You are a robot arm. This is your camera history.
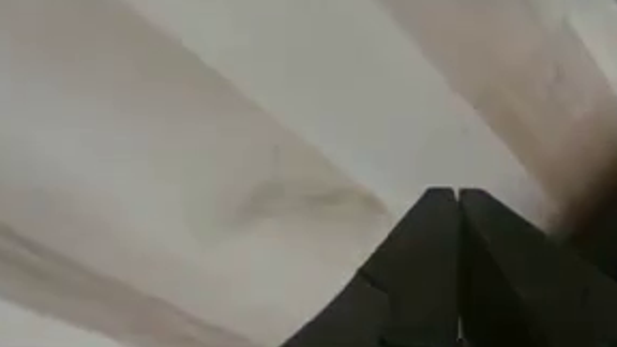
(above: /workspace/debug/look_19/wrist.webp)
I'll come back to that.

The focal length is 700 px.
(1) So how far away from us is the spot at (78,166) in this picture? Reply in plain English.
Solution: The distance between the lens and the spot at (78,166) is 19.6 cm.
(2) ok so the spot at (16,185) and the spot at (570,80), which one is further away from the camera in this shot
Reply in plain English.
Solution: From the camera's viewpoint, the farther of the spot at (16,185) and the spot at (570,80) is the spot at (570,80).
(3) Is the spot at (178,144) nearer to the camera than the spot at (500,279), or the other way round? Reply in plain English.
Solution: Of the spot at (500,279) and the spot at (178,144), nearest the camera position is the spot at (500,279).
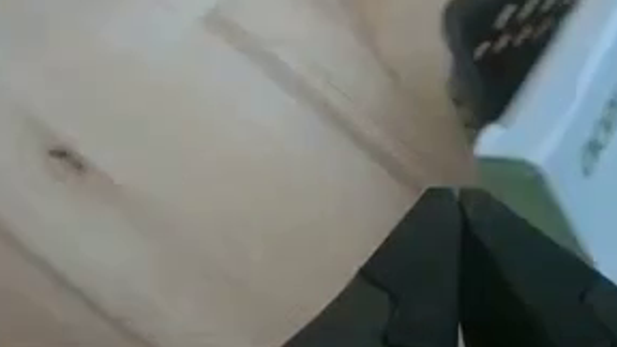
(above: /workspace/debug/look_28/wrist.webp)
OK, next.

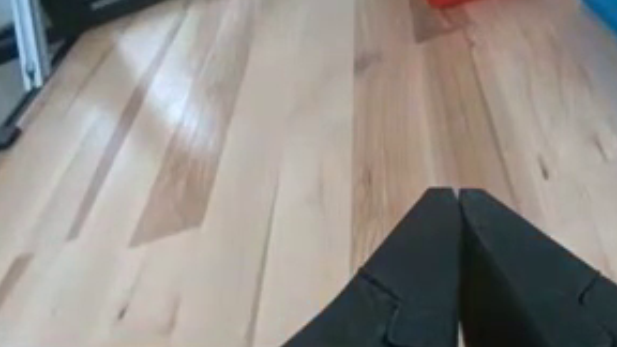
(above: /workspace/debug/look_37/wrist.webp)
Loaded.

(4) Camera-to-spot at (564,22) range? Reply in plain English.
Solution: Relative to the camera, the spot at (564,22) sits at a depth of 39.0 cm.
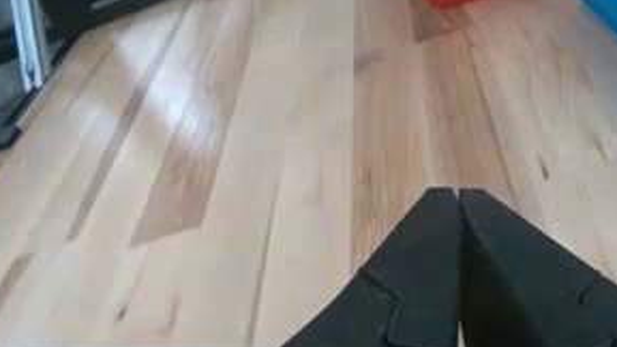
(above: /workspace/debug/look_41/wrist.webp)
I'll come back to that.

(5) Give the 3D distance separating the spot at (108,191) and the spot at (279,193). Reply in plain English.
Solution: distance from the spot at (108,191) to the spot at (279,193) is roughly 14.1 cm
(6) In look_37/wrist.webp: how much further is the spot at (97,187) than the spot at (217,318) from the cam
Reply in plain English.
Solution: How much farther the spot at (97,187) is than the spot at (217,318) from the camera: 14.9 cm.
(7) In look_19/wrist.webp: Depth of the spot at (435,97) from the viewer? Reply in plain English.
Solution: Looking through the camera, the spot at (435,97) is about 22.8 cm away.
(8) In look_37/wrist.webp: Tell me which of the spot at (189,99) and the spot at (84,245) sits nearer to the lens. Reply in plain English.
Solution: Looking at the spot at (189,99) and the spot at (84,245), the camera sits closer to the spot at (84,245).
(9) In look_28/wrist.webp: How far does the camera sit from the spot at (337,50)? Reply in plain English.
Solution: The z-distance from the camera to the spot at (337,50) is 21.1 cm.
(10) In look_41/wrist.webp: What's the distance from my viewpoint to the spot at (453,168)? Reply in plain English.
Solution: Relative to the camera, the spot at (453,168) sits at a depth of 33.7 cm.
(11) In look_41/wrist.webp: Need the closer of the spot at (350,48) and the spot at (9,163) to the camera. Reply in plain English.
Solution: When the spot at (350,48) and the spot at (9,163) are compared by distance to the camera, the closer is the spot at (350,48).
